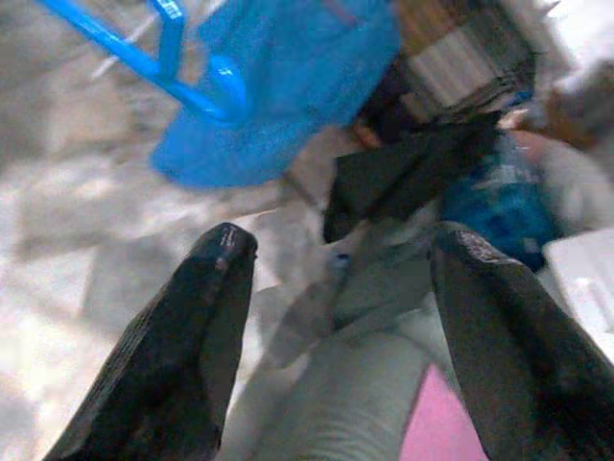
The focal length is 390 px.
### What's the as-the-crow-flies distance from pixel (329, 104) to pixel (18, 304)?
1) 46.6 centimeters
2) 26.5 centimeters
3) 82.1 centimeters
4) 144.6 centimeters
3

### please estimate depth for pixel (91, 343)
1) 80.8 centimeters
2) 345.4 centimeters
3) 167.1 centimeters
1

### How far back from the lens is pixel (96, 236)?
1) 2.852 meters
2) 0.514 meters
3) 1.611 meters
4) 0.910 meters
4

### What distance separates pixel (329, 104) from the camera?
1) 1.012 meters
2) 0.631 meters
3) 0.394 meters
1

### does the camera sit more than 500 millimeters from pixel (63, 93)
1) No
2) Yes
2

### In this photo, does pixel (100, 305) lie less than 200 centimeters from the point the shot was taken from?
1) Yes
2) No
1

